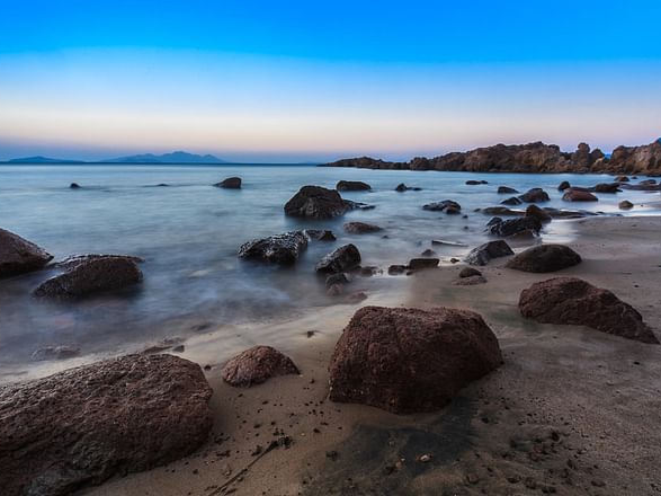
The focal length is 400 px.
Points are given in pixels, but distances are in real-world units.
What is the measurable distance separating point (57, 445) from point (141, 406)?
48cm

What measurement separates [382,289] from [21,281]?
618 cm

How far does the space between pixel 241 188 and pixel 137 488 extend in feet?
105

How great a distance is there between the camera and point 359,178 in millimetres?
51602

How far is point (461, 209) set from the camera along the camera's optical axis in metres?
18.5

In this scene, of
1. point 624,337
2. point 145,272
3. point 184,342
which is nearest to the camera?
point 624,337

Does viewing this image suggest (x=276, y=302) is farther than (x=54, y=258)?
No

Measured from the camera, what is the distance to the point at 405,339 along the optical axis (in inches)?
121

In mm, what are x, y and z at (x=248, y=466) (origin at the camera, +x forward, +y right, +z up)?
(2422, -498, -1324)

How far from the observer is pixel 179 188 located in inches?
1283

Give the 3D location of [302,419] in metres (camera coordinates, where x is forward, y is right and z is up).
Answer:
(2.85, -0.20, -1.23)

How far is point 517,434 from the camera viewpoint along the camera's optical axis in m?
2.54

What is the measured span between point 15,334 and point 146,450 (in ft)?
12.2

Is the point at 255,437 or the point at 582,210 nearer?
the point at 255,437

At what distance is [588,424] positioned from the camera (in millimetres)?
2592

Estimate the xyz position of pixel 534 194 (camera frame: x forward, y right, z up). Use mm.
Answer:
(21495, 11129, 2917)

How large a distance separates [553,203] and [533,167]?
55105 mm

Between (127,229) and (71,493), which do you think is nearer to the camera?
(71,493)

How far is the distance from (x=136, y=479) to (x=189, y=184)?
38476 mm

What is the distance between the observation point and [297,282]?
7.06m

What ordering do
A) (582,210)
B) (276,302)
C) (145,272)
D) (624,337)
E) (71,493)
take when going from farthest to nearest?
(582,210)
(145,272)
(276,302)
(624,337)
(71,493)

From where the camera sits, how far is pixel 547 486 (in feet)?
6.89

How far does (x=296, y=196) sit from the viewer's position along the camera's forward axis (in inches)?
689
